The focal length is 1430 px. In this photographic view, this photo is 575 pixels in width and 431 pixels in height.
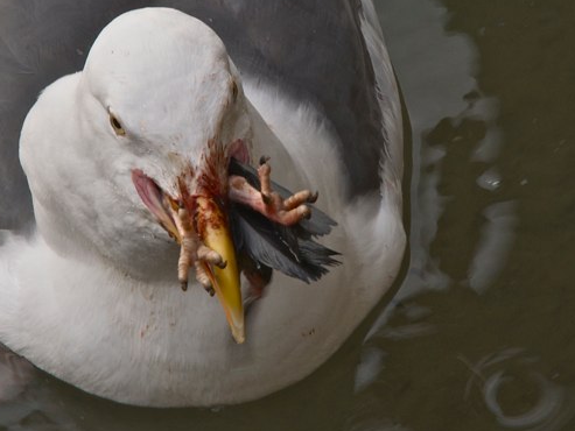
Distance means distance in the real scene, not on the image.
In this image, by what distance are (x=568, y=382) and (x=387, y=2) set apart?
157cm

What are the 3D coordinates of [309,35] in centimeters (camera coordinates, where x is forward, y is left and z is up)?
(388, -6, 49)

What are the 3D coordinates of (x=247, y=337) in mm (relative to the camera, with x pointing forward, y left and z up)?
(3679, 101, -313)

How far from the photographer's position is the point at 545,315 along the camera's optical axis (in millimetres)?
4029

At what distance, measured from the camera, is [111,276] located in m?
3.63

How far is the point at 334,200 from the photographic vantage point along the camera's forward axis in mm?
3779

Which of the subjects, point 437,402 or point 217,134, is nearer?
point 217,134

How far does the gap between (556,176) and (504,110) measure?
0.31 m

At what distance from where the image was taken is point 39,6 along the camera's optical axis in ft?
12.6

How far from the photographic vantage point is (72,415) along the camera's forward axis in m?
4.10

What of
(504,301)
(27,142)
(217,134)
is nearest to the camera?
(217,134)

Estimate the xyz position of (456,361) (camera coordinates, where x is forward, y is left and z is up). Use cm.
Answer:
(401, -48, -41)

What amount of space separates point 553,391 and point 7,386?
5.15 ft

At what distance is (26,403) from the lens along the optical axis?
13.6 feet

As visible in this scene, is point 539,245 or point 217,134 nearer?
point 217,134

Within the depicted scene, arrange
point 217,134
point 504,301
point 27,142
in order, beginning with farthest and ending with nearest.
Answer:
1. point 504,301
2. point 27,142
3. point 217,134

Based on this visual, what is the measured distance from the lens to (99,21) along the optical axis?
3747 millimetres

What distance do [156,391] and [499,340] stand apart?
0.97 metres

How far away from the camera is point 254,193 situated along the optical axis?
2.95m

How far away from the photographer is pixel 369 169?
155 inches

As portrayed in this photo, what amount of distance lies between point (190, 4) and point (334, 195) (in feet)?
2.05

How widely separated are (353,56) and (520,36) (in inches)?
33.8

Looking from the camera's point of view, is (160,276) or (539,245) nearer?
(160,276)
